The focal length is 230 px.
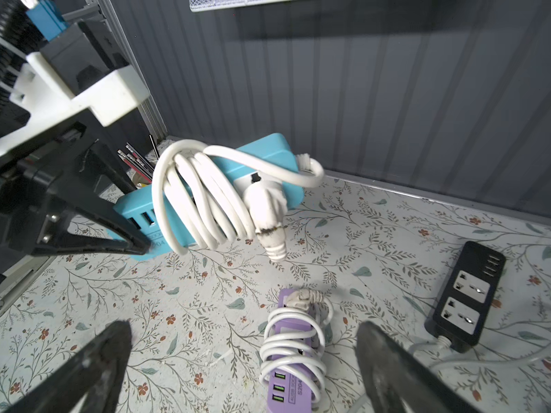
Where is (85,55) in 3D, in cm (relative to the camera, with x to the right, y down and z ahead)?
(-10.0, -7.4, 10.8)

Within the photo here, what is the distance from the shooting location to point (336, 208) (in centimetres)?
52.4

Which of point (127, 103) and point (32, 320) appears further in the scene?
point (32, 320)

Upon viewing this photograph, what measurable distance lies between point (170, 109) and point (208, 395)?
2.518ft

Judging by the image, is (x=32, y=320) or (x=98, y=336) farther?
(x=32, y=320)

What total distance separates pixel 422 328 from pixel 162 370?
395 millimetres

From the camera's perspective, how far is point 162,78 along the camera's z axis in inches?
26.92

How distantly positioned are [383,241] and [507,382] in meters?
0.212

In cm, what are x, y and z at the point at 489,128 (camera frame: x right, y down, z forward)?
(35.0, -12.1, 43.5)

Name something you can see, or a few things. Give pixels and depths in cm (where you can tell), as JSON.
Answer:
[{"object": "purple power strip", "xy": [290, 390], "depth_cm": 27.3}, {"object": "cord", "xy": [207, 200]}, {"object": "black power strip", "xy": [468, 297], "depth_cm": 36.6}, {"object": "pencil cup", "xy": [135, 164], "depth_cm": 48.9}]

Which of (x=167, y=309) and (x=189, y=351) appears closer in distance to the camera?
(x=189, y=351)

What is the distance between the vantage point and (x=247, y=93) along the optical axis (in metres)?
0.586

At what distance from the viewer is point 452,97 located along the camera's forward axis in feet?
1.394

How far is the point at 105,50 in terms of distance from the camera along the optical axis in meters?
0.114

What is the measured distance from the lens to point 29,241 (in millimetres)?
134

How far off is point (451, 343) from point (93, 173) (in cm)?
46.6

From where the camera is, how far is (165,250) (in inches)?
7.50

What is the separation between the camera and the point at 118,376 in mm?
77
